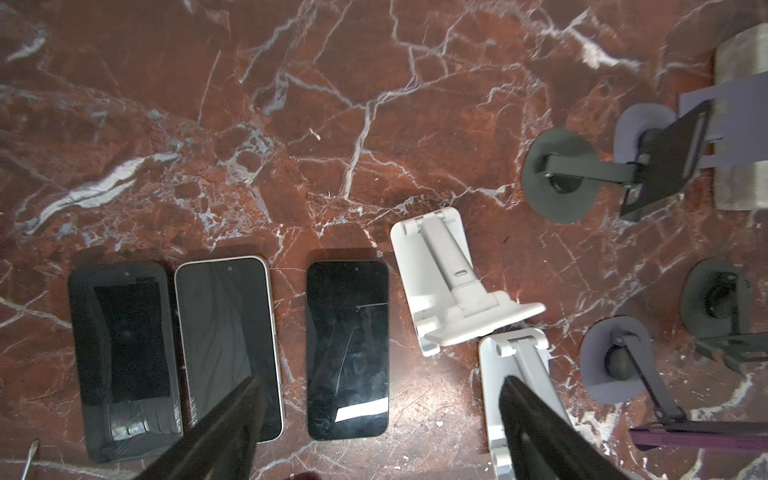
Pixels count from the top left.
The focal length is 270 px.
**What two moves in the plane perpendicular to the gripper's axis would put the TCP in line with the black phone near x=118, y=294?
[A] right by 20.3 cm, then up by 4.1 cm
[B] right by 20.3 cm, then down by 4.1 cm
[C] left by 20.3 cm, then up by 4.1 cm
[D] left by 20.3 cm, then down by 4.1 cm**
D

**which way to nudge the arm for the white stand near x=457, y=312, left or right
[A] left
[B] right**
B

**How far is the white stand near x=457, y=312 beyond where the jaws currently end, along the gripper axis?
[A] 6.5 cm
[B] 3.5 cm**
A

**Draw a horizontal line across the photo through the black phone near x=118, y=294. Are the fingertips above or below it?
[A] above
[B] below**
B

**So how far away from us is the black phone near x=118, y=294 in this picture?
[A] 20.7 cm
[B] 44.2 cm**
A

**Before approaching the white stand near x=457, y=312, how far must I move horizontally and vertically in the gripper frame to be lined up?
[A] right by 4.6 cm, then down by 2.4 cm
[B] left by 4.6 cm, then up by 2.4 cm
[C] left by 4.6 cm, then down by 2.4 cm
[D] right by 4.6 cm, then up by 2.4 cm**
A

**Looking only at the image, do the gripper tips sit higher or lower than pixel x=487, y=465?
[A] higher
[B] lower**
A

